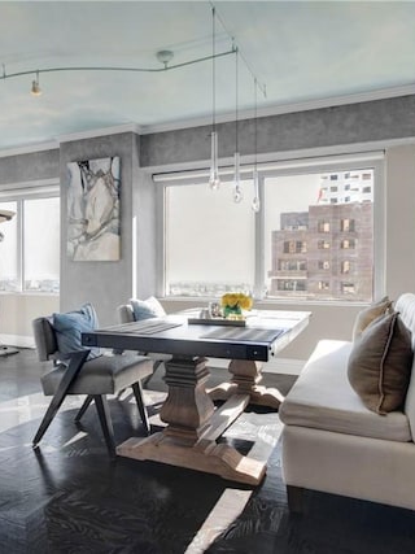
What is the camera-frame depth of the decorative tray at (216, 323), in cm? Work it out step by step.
Edges: (187, 320), (246, 323)
Actual size across the view ≈ 38.5 cm
Size in the image = √((246 − 187)² + (323 − 320)²) = 59 px
Focal length ≈ 440 px
Depth = focal length × actual size ÷ size in the image = 440 × 38.5 ÷ 59 = 287.1 cm
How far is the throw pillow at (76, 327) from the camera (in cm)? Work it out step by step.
Edges: (82, 306), (94, 358)
Actual size across the view ≈ 33.0 cm
Size in the image = √((94 − 82)² + (358 − 306)²) = 53 px
Depth = focal length × actual size ÷ size in the image = 440 × 33.0 ÷ 53 = 274.0 cm
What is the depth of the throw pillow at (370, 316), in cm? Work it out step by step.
Edges: (352, 336), (392, 301)
Actual size across the view ≈ 38.6 cm
Size in the image = √((392 − 352)² + (336 − 301)²) = 53 px
Depth = focal length × actual size ÷ size in the image = 440 × 38.6 ÷ 53 = 320.5 cm
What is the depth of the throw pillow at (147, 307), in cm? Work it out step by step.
Edges: (132, 315), (164, 309)
Actual size across the view ≈ 27.1 cm
Size in the image = √((164 − 132)² + (315 − 309)²) = 33 px
Depth = focal length × actual size ÷ size in the image = 440 × 27.1 ÷ 33 = 361.3 cm
